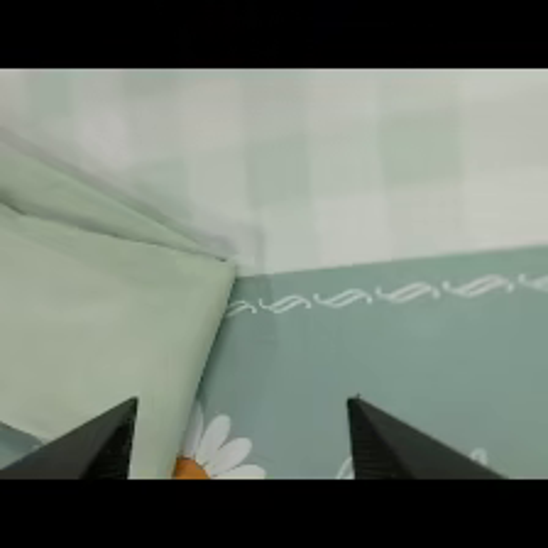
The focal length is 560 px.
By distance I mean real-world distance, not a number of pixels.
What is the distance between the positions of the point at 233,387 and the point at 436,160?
181mm

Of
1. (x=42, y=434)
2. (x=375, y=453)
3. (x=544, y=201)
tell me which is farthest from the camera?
(x=42, y=434)

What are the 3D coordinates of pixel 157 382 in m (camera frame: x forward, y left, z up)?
(0.374, 0.053, -0.052)

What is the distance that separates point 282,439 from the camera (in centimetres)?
35.2

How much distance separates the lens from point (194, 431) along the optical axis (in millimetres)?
383

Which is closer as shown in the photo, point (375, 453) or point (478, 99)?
point (375, 453)

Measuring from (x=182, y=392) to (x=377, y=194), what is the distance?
0.577 ft

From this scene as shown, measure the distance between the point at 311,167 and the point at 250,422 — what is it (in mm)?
163

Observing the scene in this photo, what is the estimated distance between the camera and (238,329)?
35.6 centimetres

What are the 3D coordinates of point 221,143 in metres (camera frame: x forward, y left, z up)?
(0.343, 0.010, 0.099)

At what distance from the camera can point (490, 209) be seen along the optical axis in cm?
28.7

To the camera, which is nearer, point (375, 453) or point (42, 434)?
point (375, 453)

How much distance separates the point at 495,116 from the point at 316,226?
10.6cm

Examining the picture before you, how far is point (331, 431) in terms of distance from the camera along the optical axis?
0.337 meters

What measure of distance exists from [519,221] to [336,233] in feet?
0.307

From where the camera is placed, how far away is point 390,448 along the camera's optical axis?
15.6cm

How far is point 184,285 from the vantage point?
1.187 ft

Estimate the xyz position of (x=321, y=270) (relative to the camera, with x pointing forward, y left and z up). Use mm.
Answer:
(328, -49, 20)

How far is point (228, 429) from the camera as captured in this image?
1.211 feet

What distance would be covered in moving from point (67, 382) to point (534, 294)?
0.957 feet

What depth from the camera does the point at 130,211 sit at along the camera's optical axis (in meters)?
0.370

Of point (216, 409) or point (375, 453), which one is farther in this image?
point (216, 409)

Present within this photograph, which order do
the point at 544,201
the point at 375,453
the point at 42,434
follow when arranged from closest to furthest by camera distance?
1. the point at 375,453
2. the point at 544,201
3. the point at 42,434
